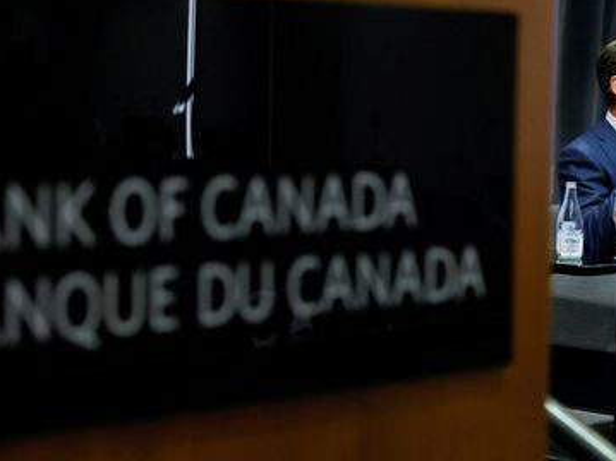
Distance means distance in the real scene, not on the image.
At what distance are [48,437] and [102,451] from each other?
4cm

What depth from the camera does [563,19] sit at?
20.0ft

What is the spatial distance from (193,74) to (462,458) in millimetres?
334

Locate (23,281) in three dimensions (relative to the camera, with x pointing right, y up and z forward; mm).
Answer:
(-156, -28, 788)

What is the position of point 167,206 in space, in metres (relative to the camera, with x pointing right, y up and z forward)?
(-0.08, 0.01, 0.84)

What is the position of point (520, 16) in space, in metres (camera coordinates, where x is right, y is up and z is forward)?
(0.15, 0.15, 1.01)

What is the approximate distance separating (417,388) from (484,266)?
10 cm

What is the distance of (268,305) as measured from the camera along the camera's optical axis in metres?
0.89

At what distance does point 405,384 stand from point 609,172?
311 centimetres

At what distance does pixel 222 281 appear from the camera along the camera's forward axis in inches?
34.1

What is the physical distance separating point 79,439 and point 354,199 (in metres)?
0.24

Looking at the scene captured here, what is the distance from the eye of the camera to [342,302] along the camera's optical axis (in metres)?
0.92

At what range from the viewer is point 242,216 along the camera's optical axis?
87 cm

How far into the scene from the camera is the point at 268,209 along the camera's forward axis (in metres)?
0.88

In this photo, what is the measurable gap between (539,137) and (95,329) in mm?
377

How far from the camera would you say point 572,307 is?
12.7 feet

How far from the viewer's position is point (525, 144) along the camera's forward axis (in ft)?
3.34

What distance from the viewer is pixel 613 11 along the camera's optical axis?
249 inches
